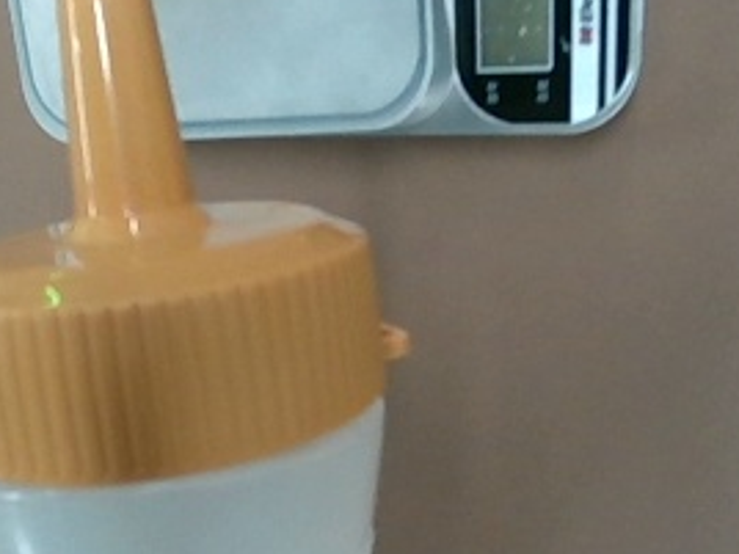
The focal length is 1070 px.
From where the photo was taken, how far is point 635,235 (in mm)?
325

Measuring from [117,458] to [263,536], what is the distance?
0.016 metres

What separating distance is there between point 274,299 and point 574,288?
25.4 centimetres

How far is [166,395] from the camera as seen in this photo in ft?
0.292

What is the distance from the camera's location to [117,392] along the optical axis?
8.8cm

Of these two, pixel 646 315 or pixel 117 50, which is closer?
pixel 117 50

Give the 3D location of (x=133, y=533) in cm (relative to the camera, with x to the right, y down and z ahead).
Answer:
(-2.1, 2.3, 9.2)

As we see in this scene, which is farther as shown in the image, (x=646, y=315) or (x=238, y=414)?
(x=646, y=315)

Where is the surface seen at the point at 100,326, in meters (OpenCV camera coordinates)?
(-0.022, 0.004, 0.087)

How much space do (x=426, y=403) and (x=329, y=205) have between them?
0.075 m

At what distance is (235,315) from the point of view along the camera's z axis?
0.090 meters

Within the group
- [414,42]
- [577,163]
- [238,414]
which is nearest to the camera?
[238,414]

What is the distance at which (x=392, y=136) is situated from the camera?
348 millimetres

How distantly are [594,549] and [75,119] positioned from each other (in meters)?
0.291

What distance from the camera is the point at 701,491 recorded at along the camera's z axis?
1.099 ft

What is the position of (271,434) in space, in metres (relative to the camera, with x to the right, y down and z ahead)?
(-0.009, 0.014, 0.093)

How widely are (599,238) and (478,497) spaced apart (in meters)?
0.101

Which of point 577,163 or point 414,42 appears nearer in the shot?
point 414,42

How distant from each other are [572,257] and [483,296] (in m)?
0.032

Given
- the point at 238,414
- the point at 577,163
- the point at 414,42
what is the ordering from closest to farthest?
the point at 238,414 → the point at 414,42 → the point at 577,163

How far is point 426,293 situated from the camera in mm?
357

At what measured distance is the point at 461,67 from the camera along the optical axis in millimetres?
313

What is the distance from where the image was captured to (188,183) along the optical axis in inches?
4.31
